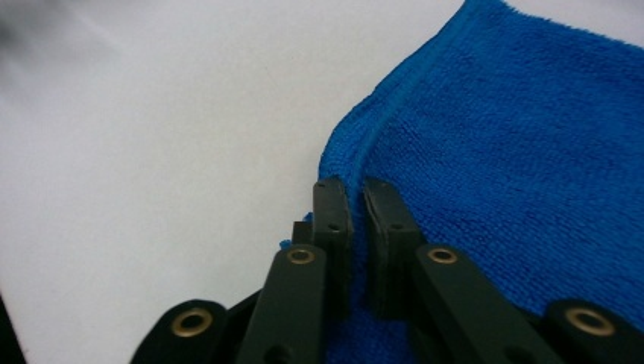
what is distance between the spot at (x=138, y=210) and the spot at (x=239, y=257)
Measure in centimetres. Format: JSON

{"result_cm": 6.1}

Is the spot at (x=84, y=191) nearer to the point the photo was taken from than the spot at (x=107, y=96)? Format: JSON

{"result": true}

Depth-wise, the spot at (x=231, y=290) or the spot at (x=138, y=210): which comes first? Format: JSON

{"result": "spot at (x=231, y=290)"}

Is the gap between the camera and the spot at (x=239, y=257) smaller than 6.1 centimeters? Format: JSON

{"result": false}

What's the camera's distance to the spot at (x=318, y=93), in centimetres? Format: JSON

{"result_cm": 16.7}

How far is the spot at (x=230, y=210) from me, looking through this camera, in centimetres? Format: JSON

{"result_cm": 14.8}

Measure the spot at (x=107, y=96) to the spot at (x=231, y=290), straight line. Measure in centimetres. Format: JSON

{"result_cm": 15.6}

